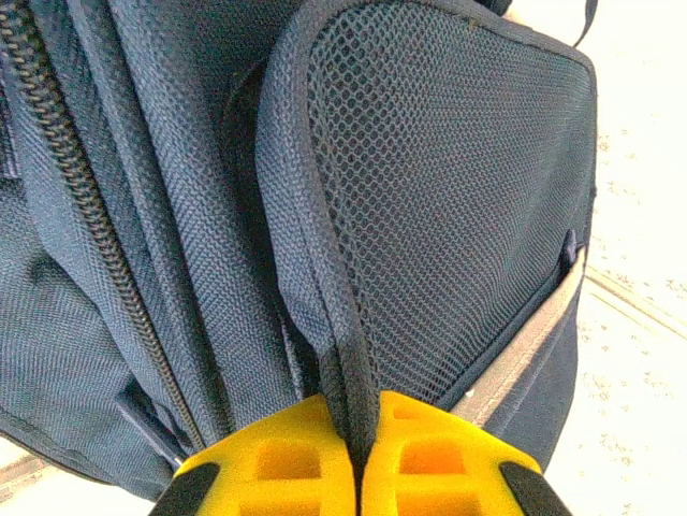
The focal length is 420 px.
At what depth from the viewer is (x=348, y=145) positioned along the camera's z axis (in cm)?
8.1

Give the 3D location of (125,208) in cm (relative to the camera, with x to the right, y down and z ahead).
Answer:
(-4.3, -1.0, 8.4)

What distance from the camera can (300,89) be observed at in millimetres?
70

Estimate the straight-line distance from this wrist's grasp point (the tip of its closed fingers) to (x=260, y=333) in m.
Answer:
0.03

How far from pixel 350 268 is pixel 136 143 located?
1.74 inches

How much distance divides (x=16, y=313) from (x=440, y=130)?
0.12m

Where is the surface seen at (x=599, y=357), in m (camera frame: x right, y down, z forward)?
(0.390, 0.149, 0.628)

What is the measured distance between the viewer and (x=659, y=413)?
1.904 ft

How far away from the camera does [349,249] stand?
76mm

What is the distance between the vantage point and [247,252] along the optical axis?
0.276ft

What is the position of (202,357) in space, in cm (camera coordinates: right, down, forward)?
(-3.1, 2.2, 9.5)

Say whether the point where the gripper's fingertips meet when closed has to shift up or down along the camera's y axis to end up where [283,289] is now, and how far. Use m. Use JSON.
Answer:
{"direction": "up", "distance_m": 0.029}

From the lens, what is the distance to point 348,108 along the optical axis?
0.260 feet

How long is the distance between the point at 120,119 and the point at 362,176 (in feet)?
0.15

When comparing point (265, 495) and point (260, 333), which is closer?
point (265, 495)

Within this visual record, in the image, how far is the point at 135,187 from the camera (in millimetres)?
78

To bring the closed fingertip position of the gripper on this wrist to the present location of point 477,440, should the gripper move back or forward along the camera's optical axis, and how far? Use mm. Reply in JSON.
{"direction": "back", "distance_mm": 26}

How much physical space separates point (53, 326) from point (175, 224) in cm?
5.9

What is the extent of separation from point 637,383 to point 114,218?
724 millimetres

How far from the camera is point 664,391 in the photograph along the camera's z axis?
586mm

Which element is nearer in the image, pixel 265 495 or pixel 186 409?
pixel 265 495

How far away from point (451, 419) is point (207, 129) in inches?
2.66

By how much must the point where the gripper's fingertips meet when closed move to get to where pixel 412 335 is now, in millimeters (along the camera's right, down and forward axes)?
(16, -15, 12)

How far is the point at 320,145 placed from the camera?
0.244ft
